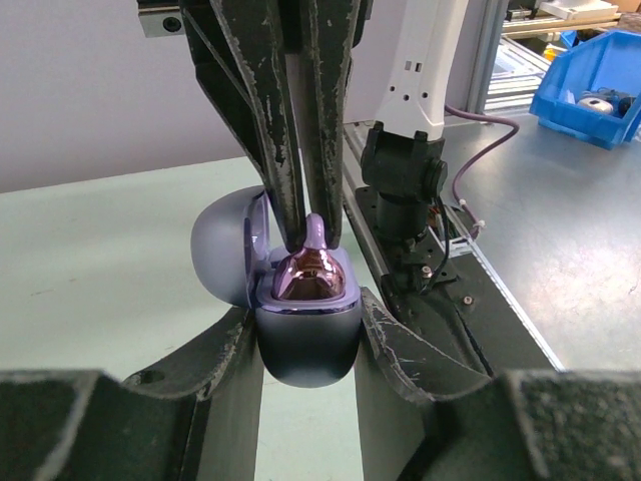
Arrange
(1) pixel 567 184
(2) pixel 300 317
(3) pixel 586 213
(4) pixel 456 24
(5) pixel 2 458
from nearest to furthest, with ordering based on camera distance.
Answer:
(5) pixel 2 458 < (2) pixel 300 317 < (4) pixel 456 24 < (3) pixel 586 213 < (1) pixel 567 184

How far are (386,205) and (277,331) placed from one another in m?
0.42

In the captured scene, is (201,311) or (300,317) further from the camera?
(201,311)

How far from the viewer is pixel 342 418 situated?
0.38 m

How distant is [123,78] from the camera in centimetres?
65.6

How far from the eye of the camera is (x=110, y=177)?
69.3 centimetres

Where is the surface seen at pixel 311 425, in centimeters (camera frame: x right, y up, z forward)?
(-0.8, -16.2, 37.7)

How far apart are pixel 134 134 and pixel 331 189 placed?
699 millimetres

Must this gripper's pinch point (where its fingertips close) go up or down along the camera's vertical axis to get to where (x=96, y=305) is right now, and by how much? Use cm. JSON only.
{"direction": "down", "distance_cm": 5.5}

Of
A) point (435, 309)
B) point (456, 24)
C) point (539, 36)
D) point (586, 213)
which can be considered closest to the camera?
point (456, 24)

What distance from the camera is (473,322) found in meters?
0.45

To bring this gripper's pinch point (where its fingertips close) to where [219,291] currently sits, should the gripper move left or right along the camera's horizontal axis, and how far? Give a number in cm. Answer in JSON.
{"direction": "left", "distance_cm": 2.2}

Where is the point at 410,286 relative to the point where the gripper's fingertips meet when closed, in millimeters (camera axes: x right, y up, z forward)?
(102, -31, 331)

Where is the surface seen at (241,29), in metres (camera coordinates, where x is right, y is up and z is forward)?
(-0.018, 0.048, 0.098)

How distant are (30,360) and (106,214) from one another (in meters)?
0.24

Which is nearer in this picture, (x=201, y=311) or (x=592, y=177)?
(x=201, y=311)

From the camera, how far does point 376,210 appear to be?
22.74 inches

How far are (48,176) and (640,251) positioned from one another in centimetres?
88.1

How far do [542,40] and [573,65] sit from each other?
0.65 m

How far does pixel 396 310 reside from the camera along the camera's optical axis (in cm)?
46.7

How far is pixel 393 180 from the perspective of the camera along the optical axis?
1.511 feet

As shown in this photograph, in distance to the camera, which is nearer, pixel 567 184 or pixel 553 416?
pixel 553 416

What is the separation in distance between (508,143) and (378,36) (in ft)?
0.91

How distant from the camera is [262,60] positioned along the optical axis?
0.10m

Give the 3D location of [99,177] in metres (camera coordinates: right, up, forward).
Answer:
(-0.387, 0.109, 0.748)

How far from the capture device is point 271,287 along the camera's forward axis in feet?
0.35

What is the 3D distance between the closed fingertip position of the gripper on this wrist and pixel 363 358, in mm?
40
